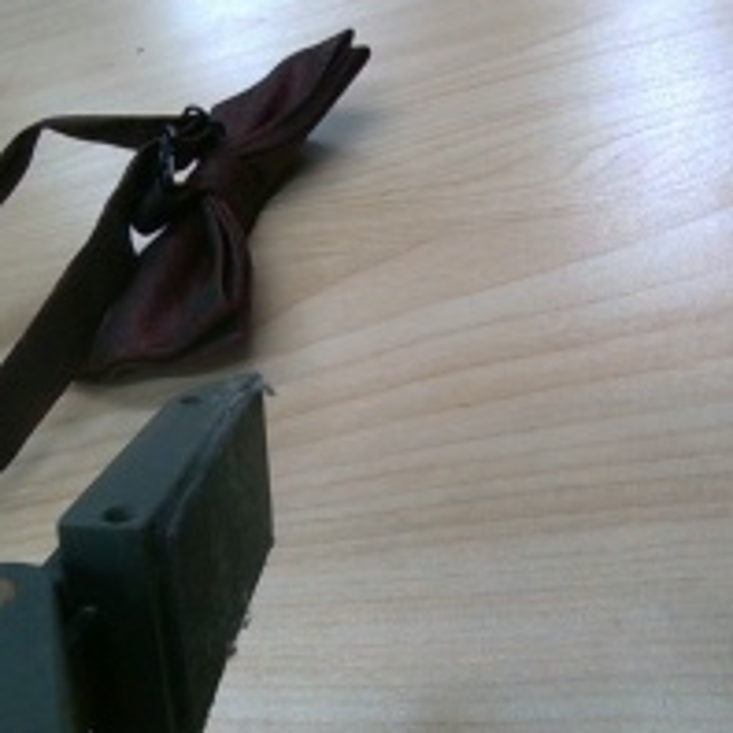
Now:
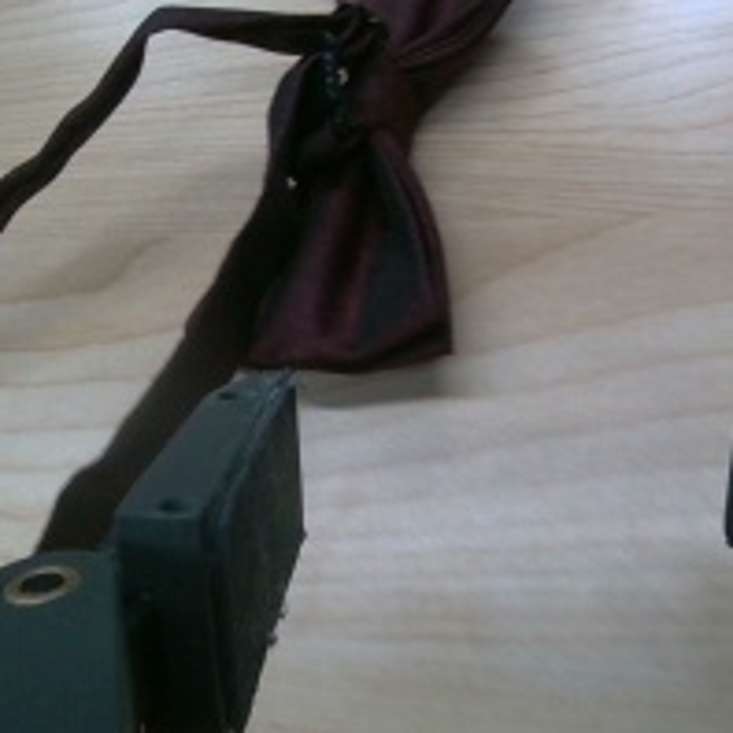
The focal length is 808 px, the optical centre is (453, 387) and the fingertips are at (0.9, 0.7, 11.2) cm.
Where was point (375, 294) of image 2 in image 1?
[190, 306]
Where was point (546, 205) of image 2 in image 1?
[351, 245]
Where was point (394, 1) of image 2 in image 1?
[242, 114]
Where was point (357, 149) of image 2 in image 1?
[187, 205]
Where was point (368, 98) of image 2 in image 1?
[206, 174]
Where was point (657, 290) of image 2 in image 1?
[430, 290]
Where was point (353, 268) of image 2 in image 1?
[181, 293]
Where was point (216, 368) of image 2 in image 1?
[58, 375]
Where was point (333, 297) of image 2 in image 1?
[158, 311]
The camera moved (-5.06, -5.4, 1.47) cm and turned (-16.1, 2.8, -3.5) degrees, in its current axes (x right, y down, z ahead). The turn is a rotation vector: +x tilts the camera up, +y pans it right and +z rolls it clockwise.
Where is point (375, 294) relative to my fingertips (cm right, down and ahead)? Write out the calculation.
Same point in image 1: (190, 306)
Lens distortion: small
Without the rotation = (190, 306) rotated by (16.1, -2.8, 3.5) degrees = (137, 40)
Disparity in y = 40 − 294 = -254 px
Pixels from centre = 40 − 387 = -347 px
Depth = (focal length × move down − pixels from centre × move ahead) / disparity = (808 × (-5.4) − (-347) × 1.47) / (-254) = (-4363.2 − (-510.09)) / (-254) = -3853.11 / (-254) = 15.2 cm
Right of the camera = (x − centre x) × depth / focal length = (375 − 453) × 15.2 / 808 = -1.5 cm
Down from the camera = (y − centre y) × depth / focal length = (294 − 387) × 15.2 / 808 = -1.7 cm
From the fingertips = (right, down, depth) − fingertips = (-1.5, -1.7, 15.2) − (0.9, 0.7, 11.2) = (-2.4, -2.4, 4.0) cm
Between the fingers? no
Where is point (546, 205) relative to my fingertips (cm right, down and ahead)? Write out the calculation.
Same point in image 1: (351, 245)
Lens distortion: small
Without the rotation = (351, 245) rotated by (16.1, -2.8, 3.5) degrees = (316, -19)
Disparity in x = 316 − 546 = -230 px
Pixels from centre = 316 − 453 = -137 px
Depth = (focal length × move right − pixels from centre × move ahead) / disparity = (808 × (-5.06) − (-137) × 1.47) / (-230) = (-4088.48 − (-201.39)) / (-230) = -3887.09 / (-230) = 16.9 cm
Right of the camera = (x − centre x) × depth / focal length = (546 − 453) × 16.9 / 808 = 1.9 cm
Down from the camera = (y − centre y) × depth / focal length = (205 − 387) × 16.9 / 808 = -3.8 cm
From the fingertips = (right, down, depth) − fingertips = (1.9, -3.8, 16.9) − (0.9, 0.7, 11.2) = (1.0, -4.5, 5.7) cm
Between the fingers? no
